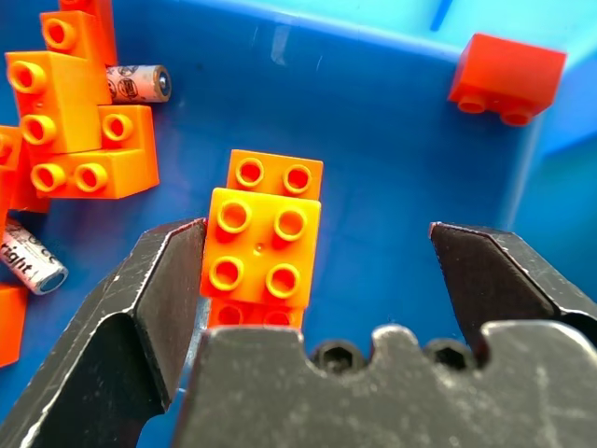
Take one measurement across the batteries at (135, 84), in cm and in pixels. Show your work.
Actual size ≈ 2.3 cm
Edge pixels: (109, 85), (171, 83)
Size in the image = sqrt((171 - 109)^2 + (85 - 83)^2) = 62 px
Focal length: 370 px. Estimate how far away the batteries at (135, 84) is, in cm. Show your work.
Distance from the camera = focal length * actual size / size in the image = 370 * 2.3 / 62 = 13.7 cm
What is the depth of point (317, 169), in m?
0.117
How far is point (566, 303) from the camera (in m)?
0.061
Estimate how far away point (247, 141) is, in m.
0.152
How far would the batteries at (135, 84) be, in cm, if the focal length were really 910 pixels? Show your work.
Distance from the camera = focal length * actual size / size in the image = 910 * 2.3 / 62 = 33.8 cm
